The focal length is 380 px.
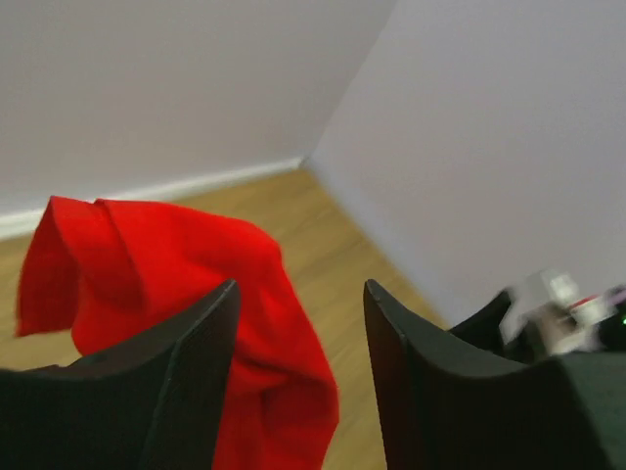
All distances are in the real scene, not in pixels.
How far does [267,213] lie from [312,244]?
107 mm

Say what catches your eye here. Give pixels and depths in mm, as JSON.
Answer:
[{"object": "red t-shirt", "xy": [148, 263], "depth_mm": 136}]

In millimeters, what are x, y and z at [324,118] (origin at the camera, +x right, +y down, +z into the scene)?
(19, -269, 853)

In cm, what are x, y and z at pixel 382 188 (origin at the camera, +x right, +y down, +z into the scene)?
(14.6, -11.1, 83.4)

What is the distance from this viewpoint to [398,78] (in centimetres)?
73.6

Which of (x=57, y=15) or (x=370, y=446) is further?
(x=370, y=446)

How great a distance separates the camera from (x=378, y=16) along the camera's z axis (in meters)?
0.69

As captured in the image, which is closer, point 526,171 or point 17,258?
point 17,258

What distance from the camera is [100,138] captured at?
0.52 metres

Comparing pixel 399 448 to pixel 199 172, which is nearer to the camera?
pixel 399 448

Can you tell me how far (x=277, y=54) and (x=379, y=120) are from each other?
0.27m

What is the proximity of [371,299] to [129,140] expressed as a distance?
53.4 cm

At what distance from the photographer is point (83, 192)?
0.57m

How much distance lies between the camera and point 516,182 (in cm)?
65.5

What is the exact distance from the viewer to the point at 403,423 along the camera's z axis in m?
0.09

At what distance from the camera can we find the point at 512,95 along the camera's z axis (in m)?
0.62

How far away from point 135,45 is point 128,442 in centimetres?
50.2

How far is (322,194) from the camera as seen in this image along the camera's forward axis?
0.88 metres
